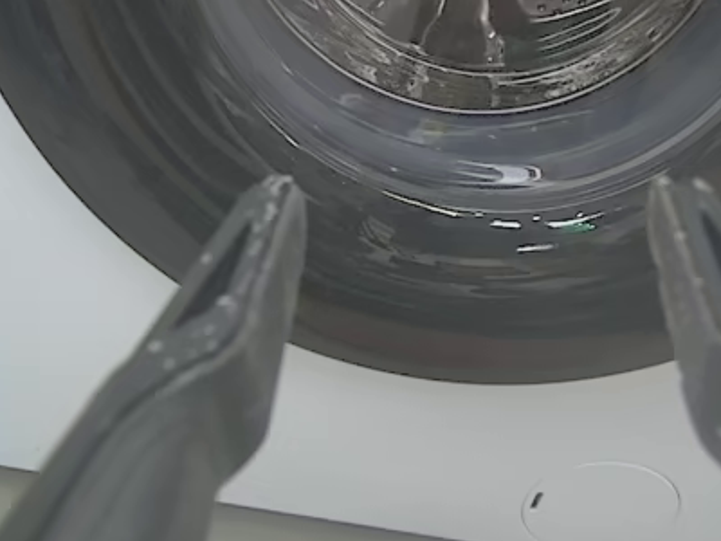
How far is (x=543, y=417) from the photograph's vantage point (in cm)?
60.6

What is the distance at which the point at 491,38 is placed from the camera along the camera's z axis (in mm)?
486

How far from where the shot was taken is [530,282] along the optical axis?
0.484 meters

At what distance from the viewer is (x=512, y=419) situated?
2.004 ft

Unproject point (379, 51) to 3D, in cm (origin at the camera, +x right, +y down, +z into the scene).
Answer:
(1.0, -12.5, 49.8)

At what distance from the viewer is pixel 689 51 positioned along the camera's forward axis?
44.6cm

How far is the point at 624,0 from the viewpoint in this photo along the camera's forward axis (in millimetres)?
456

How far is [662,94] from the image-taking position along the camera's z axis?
45.9cm

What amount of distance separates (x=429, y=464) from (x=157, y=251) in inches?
10.42

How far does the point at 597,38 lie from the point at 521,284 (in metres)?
0.144

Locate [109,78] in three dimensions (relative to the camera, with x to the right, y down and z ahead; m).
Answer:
(-0.122, -0.095, 0.444)

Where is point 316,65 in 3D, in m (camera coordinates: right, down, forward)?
(-0.025, -0.114, 0.489)

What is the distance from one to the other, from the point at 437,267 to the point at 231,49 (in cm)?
16.0

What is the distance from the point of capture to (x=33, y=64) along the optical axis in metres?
0.439

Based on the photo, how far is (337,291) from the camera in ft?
1.639

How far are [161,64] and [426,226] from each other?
161 mm
